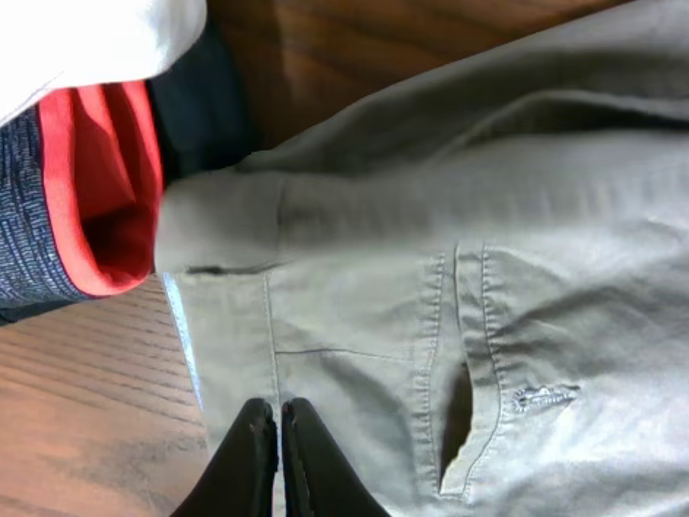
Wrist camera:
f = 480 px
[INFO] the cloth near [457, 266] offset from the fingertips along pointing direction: 12.3 cm
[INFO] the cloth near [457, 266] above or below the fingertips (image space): above
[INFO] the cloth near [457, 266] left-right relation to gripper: right
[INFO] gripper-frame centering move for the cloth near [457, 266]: 8.3 cm right; 2.9 cm down
